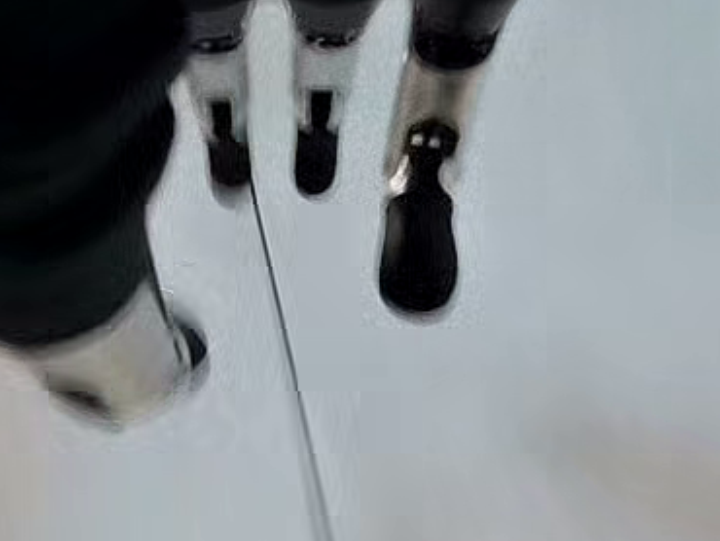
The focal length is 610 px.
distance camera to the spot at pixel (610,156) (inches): 16.4
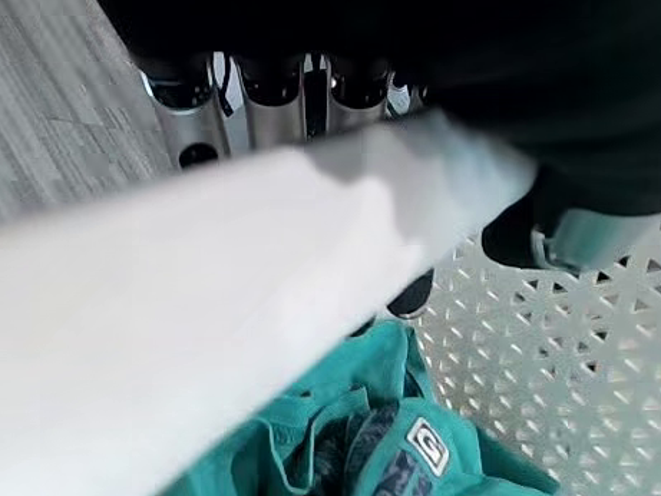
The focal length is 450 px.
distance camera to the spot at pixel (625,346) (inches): 7.5
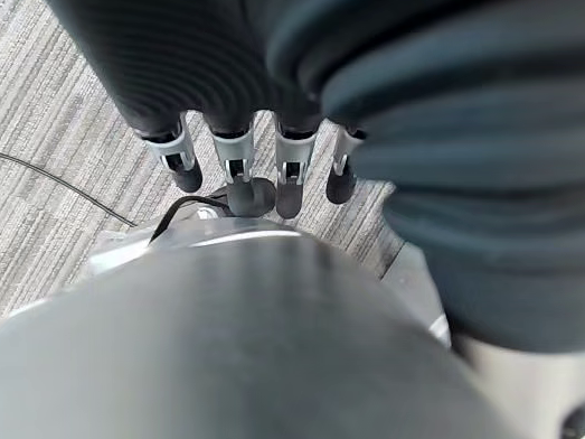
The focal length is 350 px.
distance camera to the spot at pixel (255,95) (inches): 3.4
